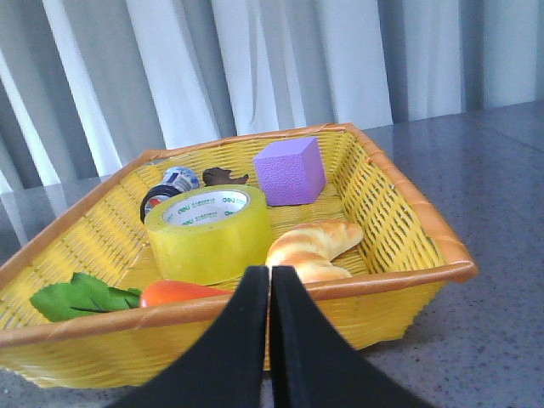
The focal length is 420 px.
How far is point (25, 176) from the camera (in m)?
0.816
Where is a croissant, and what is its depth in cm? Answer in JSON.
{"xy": [314, 246], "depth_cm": 30.6}
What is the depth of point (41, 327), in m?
0.207
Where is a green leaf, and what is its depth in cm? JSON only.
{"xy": [77, 296], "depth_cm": 26.6}
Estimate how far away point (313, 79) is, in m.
0.748
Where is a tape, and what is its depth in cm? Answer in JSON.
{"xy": [208, 234], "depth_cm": 33.5}
